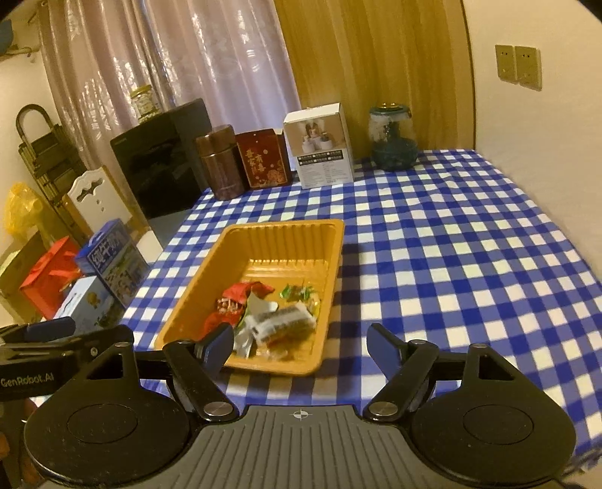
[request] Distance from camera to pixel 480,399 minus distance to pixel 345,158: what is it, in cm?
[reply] -57.7
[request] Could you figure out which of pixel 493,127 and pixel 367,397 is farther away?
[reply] pixel 493,127
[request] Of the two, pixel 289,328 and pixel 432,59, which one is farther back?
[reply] pixel 432,59
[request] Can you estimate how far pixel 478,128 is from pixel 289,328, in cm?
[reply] 77.7
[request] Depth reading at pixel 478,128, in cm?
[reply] 64.0
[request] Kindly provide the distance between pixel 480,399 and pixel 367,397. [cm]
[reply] 25.1
